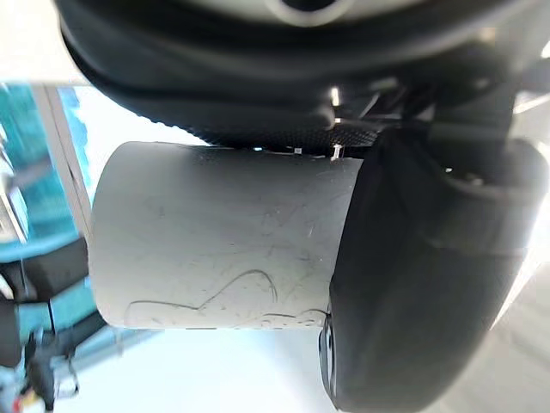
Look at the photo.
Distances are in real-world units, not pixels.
**Please determine how far apart the spot at (371, 77) and the spot at (185, 233) are. Tell me briefly.**
63 mm or so.

**How far does the spot at (246, 140) lie from the point of view of this shot? Tell me briefly.**
77 mm from the camera.

**I'd like the distance from the camera to the spot at (371, 77). Tell me briefly.**
Roughly 42 mm from the viewpoint.

**is the spot at (185, 233) further away than 50 mm from cam
Write 1 for yes and 0 for no.**
1

